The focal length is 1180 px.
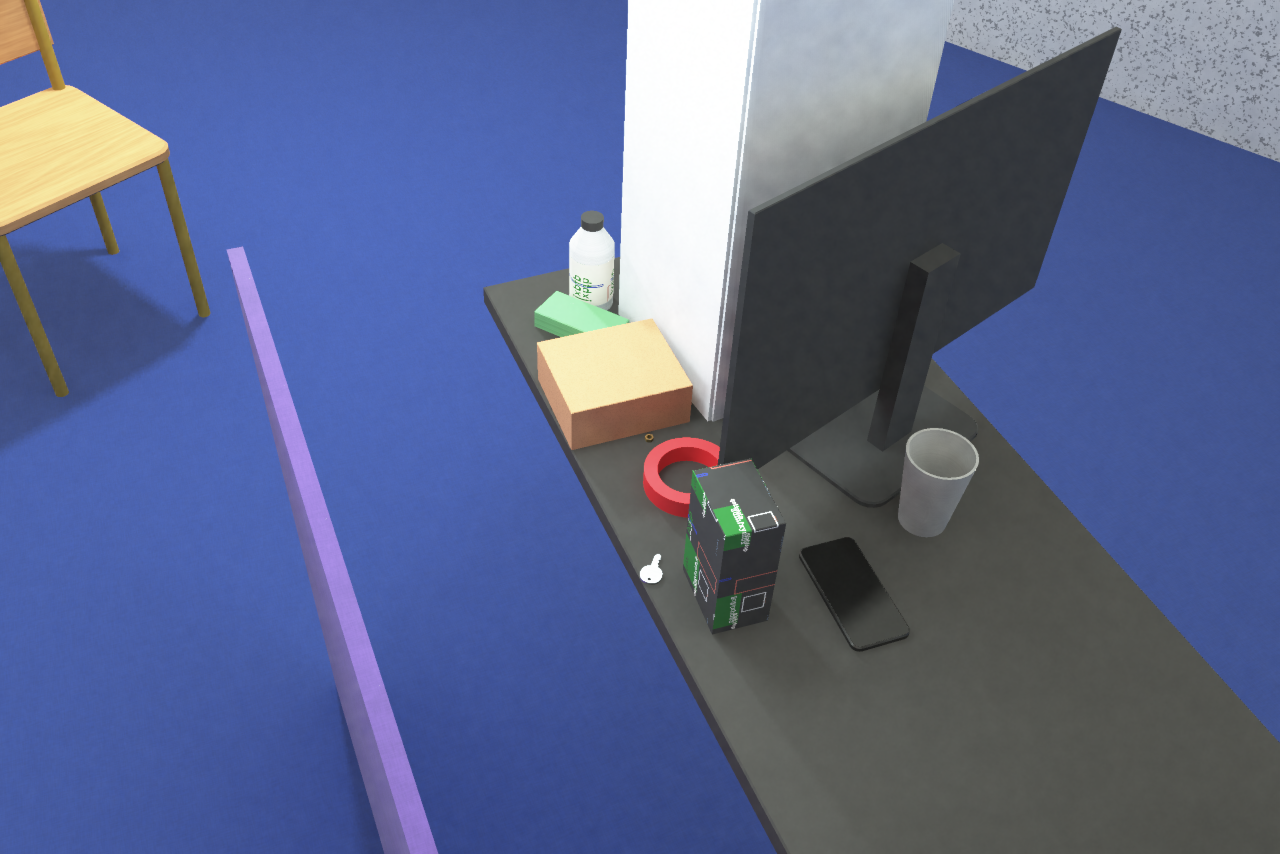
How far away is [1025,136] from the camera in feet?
4.22

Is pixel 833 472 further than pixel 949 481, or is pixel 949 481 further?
pixel 833 472

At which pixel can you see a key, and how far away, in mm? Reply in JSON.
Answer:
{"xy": [652, 572], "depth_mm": 1300}

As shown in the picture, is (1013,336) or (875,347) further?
(1013,336)

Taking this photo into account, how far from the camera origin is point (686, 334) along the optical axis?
1.45 metres

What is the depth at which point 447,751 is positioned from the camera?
2053 millimetres

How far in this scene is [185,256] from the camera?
2.74 meters

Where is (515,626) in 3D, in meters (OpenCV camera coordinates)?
(-0.237, 0.379, 2.248)

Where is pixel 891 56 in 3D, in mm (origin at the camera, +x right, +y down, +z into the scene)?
(261, -385, 1228)

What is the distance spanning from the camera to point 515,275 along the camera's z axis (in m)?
3.03

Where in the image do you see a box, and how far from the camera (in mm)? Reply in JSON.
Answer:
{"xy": [732, 545], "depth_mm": 1149}

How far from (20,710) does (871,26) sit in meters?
1.83

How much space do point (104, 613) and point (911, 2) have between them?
182.9cm

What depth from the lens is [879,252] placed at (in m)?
1.21

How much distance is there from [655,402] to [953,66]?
2956 mm

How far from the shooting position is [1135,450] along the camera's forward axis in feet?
8.72

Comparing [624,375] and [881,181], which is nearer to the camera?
[881,181]

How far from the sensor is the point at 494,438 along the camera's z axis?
8.552 feet

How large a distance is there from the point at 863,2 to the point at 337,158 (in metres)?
2.51
